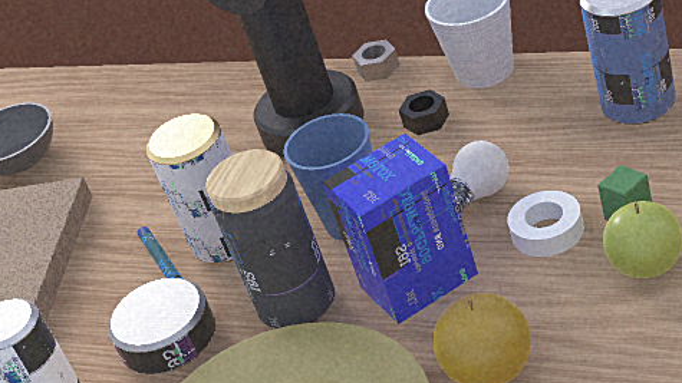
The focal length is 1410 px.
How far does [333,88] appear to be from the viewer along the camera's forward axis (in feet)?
4.423

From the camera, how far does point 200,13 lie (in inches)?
70.65

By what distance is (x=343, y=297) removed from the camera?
1.168 m

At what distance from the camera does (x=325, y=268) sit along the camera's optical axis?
3.767 feet

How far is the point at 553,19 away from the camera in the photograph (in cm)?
161.7

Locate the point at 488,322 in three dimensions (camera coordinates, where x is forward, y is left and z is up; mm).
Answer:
(1007, -106, -93)

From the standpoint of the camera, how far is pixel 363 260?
1113 millimetres

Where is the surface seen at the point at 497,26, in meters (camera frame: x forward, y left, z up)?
(1.298, -0.143, 0.151)

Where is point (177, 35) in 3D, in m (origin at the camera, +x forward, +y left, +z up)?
(1.833, 0.211, 0.201)

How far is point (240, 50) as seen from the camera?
1814 millimetres

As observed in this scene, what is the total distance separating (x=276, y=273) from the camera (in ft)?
3.640

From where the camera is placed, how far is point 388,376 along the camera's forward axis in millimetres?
1067
